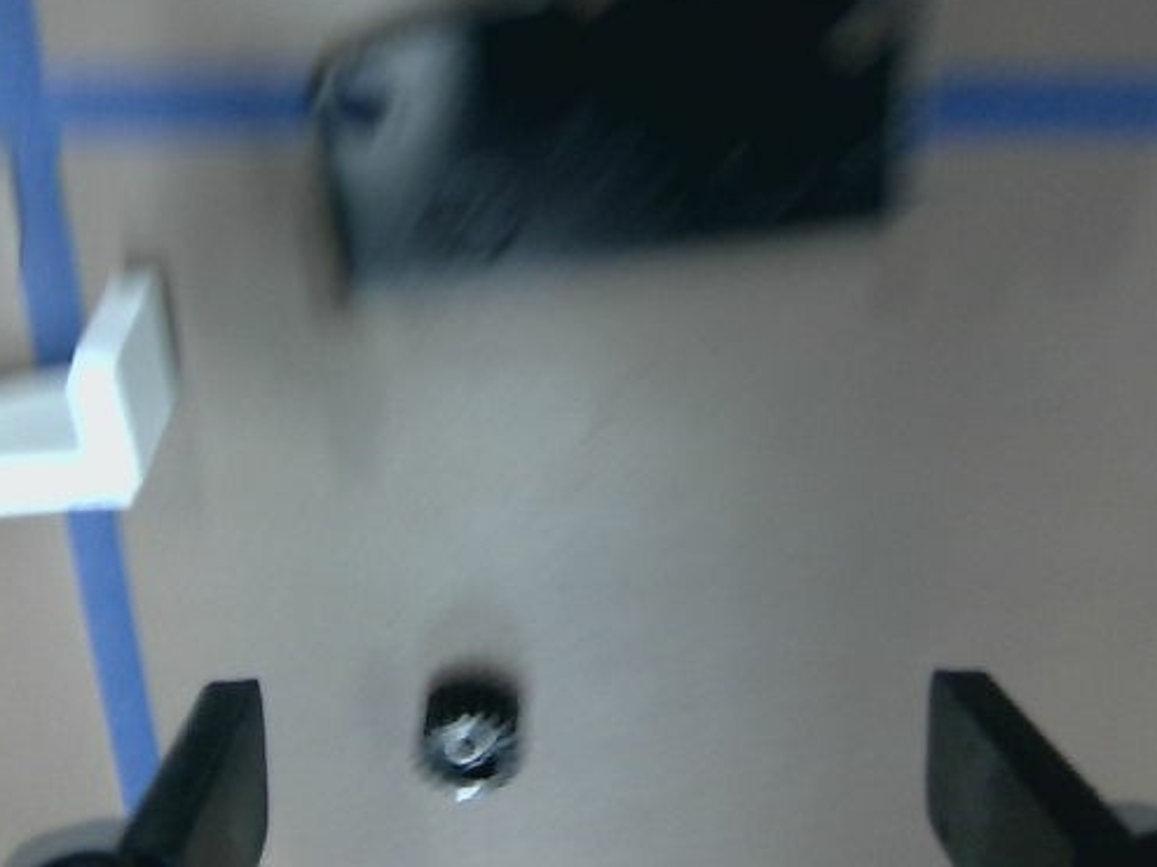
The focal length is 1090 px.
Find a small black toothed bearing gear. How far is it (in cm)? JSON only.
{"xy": [469, 736], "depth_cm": 26.6}
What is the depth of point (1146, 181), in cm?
23.1
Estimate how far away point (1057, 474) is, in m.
0.25
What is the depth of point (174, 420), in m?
0.24
